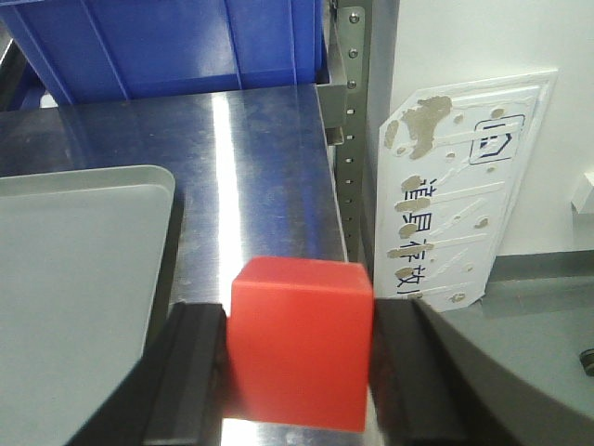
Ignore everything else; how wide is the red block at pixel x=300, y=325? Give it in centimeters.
3.0 centimeters
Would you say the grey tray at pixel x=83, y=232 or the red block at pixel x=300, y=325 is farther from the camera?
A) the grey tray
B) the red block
A
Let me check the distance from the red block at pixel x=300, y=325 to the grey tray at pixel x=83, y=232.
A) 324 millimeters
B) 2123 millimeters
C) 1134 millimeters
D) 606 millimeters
A
